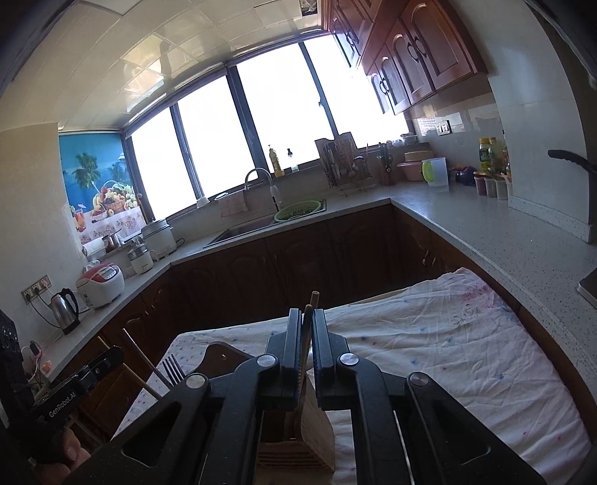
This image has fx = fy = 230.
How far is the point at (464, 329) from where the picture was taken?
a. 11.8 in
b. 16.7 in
a.
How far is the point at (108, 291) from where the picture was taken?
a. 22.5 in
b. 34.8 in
b.
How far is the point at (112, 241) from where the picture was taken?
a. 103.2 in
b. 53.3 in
b.
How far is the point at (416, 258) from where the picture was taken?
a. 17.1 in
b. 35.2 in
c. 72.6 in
b.
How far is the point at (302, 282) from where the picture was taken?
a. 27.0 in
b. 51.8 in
b.
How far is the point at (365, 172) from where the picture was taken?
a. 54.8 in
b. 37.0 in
a.
